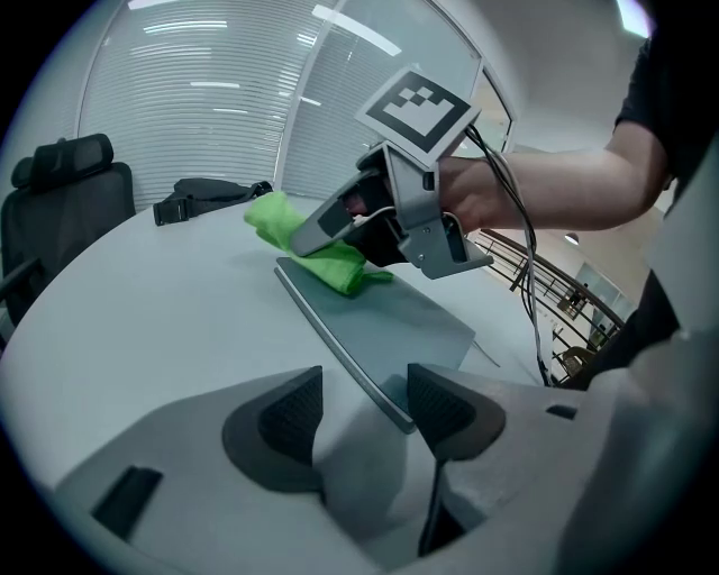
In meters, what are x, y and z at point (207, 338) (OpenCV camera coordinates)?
(-0.114, 0.040, 0.097)

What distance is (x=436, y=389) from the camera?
8.2 cm

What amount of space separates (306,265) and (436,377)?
0.15 metres

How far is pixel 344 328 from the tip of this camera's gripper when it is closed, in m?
0.04

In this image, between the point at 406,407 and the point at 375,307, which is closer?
the point at 406,407

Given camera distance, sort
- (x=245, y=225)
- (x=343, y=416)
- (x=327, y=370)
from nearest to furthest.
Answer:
1. (x=343, y=416)
2. (x=327, y=370)
3. (x=245, y=225)

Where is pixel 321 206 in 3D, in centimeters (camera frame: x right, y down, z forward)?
(-3.1, -6.3, 12.6)

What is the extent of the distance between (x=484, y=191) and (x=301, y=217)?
0.17 meters

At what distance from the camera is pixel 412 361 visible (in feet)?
0.40

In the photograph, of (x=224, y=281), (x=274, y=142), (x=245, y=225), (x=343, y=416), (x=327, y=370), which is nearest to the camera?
(x=343, y=416)

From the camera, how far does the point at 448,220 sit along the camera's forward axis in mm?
123

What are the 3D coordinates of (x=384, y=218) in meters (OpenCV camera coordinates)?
(0.021, -0.057, 0.139)

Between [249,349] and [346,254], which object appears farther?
[346,254]

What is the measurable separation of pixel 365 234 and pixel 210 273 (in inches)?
6.99

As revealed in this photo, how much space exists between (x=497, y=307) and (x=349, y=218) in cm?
34.8

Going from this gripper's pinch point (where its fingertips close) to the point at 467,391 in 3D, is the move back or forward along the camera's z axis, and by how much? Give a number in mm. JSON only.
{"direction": "back", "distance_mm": 43}

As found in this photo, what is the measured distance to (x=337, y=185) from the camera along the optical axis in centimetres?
82.1

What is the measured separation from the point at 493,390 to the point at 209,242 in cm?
35.1

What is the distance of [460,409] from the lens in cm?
6.2

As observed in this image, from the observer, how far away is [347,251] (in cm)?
16.5

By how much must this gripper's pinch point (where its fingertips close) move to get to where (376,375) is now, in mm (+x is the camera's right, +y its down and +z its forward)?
(3, 8, -4)

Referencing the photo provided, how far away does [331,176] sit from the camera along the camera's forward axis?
2.555ft

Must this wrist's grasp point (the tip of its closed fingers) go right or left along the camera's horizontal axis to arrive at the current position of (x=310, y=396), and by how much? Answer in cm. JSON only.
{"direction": "left", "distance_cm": 3.9}

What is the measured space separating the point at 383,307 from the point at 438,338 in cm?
6.3

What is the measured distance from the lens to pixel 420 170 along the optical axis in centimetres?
9.1

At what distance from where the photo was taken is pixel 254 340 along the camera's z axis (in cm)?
11.2

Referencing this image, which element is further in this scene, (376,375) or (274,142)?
(274,142)
